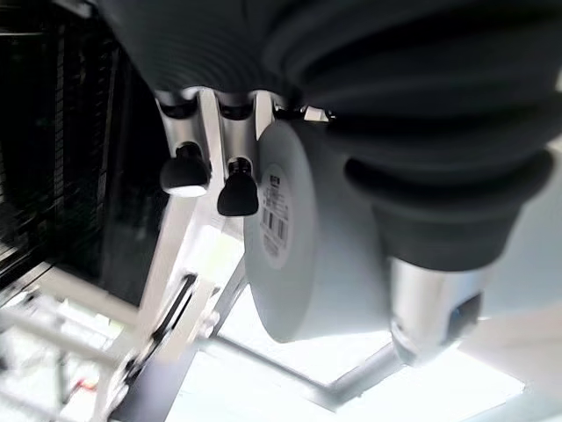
**Question:** Of the surface at (59,171) and the surface at (543,249), which one is farther from the camera? Tell me briefly.
**Answer:** The surface at (59,171), by depth.

**Question:** Where along the depth axis is the surface at (332,277), counting from the camera? Use millimeters. Tell me briefly.
**Answer:** Roughly 80mm.

**Question:** What's the camera's distance to the surface at (171,68)? Use millimeters. Tell me briefly.
**Answer:** 73mm, roughly.

**Question:** What's the depth to the surface at (514,242)? Use millimeters. Tell me briefly.
**Answer:** Depth: 83mm.

**Question:** distance camera the surface at (234,74)
Use millimeters. Tell me briefly.
**Answer:** That's 72mm.

**Question:** Depth estimate for the surface at (296,338), please. Use millimeters. Tell me briefly.
**Answer:** Roughly 94mm from the viewpoint.

